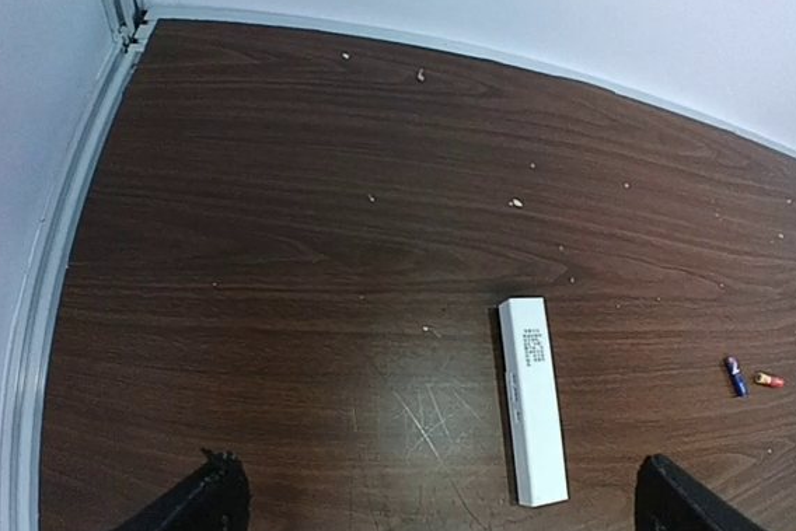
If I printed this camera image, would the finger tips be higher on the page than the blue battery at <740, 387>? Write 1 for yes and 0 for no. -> 0
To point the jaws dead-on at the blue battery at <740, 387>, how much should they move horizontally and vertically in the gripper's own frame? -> right: 302 mm and down: 207 mm
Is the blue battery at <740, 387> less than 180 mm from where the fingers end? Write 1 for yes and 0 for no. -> 0
